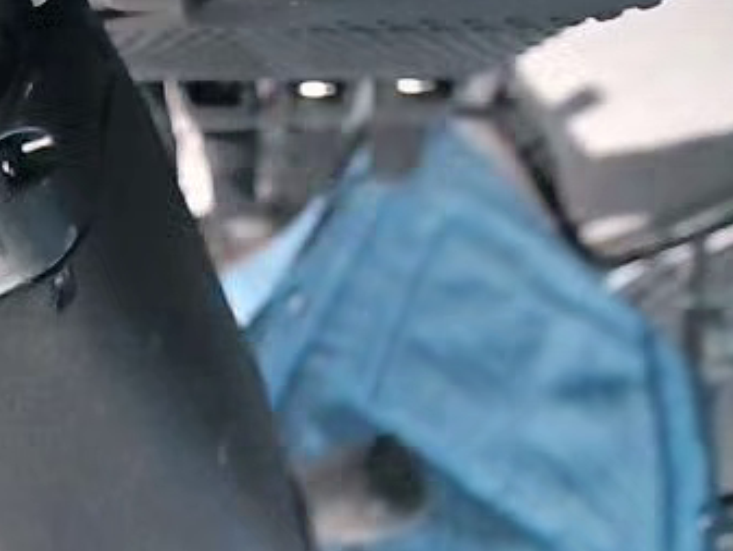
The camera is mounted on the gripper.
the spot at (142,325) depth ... 5.9 cm
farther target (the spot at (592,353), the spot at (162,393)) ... the spot at (592,353)
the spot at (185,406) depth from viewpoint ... 6.4 cm
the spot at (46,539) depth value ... 6.3 cm
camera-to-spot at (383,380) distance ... 42.6 cm
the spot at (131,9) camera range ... 6.6 cm
